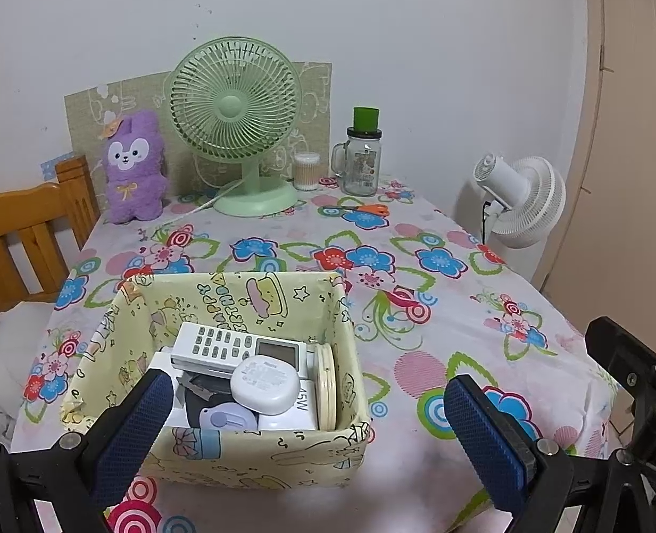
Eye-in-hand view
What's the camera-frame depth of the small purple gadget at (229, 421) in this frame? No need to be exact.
22 cm
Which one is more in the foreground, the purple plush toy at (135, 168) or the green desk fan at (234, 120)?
The green desk fan
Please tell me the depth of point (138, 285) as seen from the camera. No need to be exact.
26 cm
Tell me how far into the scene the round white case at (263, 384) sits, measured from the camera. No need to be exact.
23 cm
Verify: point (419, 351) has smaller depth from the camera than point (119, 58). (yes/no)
Yes
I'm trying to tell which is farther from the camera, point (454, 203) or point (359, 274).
Point (454, 203)
